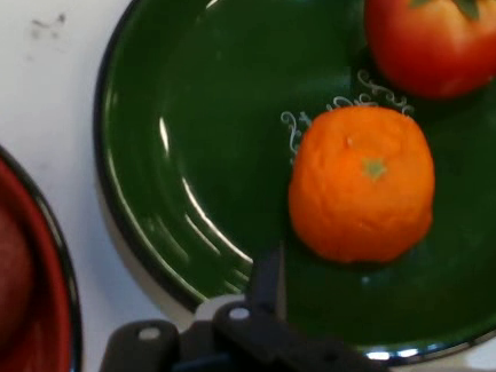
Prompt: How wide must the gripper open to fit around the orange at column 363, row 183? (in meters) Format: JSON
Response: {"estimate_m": 0.058}

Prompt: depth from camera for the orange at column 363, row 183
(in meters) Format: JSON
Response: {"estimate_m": 0.267}

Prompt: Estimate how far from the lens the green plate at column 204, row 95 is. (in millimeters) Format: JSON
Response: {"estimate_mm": 335}

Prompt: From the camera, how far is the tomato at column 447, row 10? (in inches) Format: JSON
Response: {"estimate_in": 11.3}

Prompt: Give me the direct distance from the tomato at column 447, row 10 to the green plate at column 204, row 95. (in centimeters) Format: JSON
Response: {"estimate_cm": 12.2}

